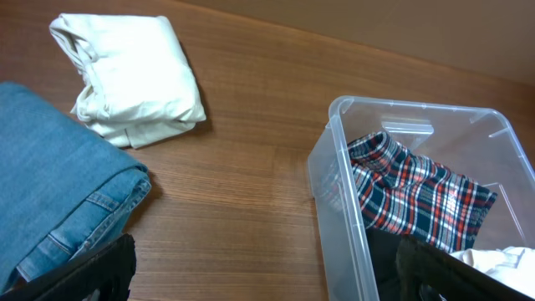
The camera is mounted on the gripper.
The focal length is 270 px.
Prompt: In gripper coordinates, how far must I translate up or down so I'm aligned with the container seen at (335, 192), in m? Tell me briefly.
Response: You'd move 0.112 metres down.

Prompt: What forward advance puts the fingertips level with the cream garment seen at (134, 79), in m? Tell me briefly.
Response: Close to 0.286 metres.

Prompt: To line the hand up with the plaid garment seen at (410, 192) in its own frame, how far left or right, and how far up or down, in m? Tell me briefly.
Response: Move 0.202 metres right and 0.149 metres down.

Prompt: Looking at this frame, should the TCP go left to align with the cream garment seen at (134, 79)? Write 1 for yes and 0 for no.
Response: 1

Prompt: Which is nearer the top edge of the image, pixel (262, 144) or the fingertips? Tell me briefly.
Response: Pixel (262, 144) is nearer the top of the image than the fingertips.

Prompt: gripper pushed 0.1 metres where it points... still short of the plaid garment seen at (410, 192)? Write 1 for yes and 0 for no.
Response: 1

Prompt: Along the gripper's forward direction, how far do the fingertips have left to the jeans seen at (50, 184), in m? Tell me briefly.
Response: 0.176 metres.

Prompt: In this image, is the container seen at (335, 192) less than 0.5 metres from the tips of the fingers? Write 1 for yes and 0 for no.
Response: 1

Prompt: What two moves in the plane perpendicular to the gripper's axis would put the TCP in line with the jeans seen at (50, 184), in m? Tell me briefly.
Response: The gripper should go 0.238 metres left and 0.090 metres down.

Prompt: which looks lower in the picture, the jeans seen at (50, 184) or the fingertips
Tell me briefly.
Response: In the picture, the fingertips appear lower than the jeans seen at (50, 184).

